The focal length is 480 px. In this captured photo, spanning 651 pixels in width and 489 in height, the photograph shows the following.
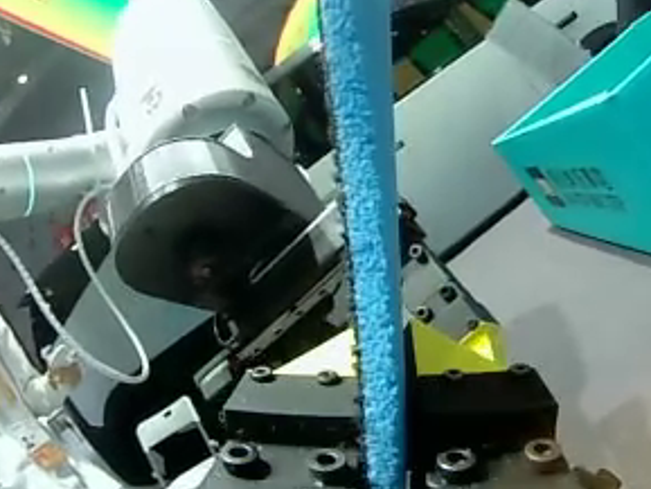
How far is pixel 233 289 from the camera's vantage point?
217mm

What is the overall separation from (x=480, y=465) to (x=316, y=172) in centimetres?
245.1

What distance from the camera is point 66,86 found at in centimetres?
563.0

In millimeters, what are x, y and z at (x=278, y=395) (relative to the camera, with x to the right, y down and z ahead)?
(-9, 29, 89)

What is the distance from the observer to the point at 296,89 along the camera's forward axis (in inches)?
104.61

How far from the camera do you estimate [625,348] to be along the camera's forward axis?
0.26 metres

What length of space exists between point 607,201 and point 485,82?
87.00 inches

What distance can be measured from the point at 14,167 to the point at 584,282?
66.5 cm

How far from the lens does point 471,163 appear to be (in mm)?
2368

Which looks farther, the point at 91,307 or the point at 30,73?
the point at 30,73

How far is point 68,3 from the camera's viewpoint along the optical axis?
474.6 cm

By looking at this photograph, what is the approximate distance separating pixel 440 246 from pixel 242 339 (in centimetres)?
232.5

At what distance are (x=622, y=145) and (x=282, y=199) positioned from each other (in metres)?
0.21

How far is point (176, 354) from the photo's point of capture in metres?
2.75

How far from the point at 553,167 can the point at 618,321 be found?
0.573ft

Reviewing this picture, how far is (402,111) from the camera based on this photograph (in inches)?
94.02

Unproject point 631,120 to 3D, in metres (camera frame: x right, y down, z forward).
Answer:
(0.177, -0.066, 0.228)

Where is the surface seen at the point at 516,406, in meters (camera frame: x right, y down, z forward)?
(0.033, 0.030, 0.077)

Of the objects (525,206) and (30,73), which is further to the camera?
(30,73)

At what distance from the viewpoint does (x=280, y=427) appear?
83 mm

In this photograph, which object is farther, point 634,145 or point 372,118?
point 634,145

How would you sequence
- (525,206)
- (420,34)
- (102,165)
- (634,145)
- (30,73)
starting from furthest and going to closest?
(30,73)
(420,34)
(525,206)
(102,165)
(634,145)

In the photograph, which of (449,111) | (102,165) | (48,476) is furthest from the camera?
(449,111)
